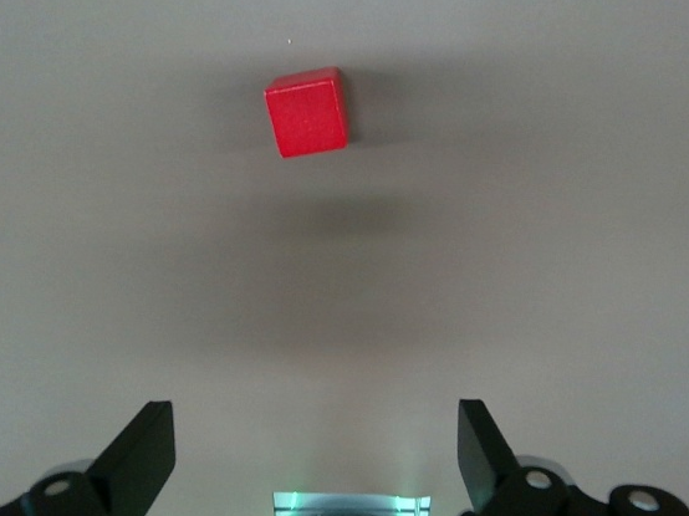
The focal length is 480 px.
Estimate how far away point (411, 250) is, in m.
0.429
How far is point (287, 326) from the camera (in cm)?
47.2
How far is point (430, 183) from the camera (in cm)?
40.0
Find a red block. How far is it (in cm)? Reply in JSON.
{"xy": [306, 106], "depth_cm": 32.6}
